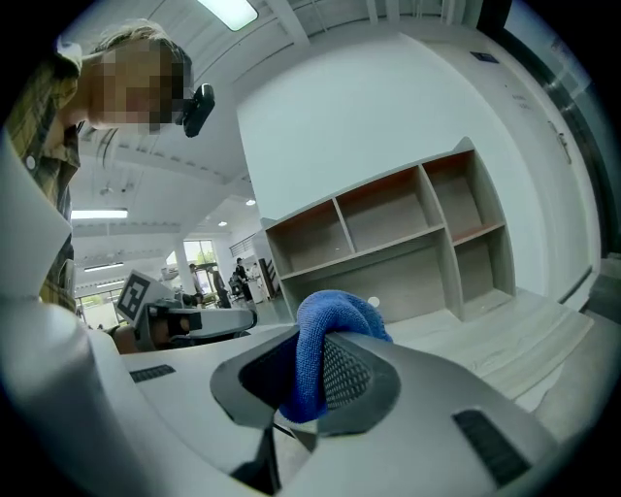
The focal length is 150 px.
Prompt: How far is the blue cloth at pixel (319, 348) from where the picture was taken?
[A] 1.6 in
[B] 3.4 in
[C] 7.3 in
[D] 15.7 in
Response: B

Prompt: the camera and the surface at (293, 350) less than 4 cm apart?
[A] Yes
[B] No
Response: B

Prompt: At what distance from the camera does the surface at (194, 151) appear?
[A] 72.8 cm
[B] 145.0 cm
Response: B

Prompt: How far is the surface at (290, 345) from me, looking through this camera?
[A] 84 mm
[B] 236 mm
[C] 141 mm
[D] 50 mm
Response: A

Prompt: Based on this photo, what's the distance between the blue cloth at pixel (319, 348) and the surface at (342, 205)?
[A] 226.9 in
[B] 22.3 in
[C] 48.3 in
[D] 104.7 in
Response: B

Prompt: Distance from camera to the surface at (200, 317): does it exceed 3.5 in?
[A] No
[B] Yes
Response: B

